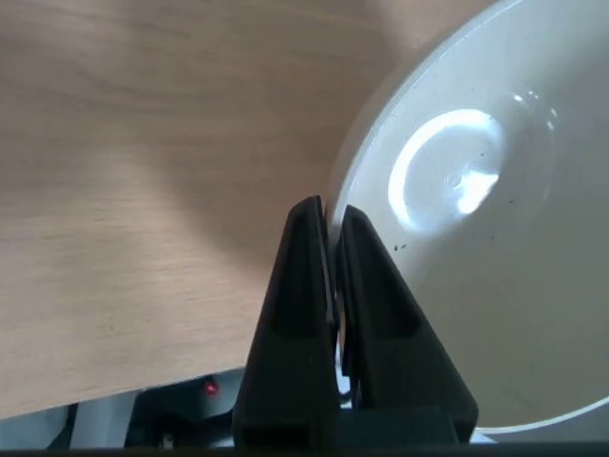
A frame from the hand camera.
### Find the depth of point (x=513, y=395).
15.2 centimetres

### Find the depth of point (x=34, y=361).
12.4 centimetres

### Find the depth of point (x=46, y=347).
12.6 centimetres

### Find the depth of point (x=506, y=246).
17.4 centimetres

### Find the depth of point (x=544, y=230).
17.2 centimetres

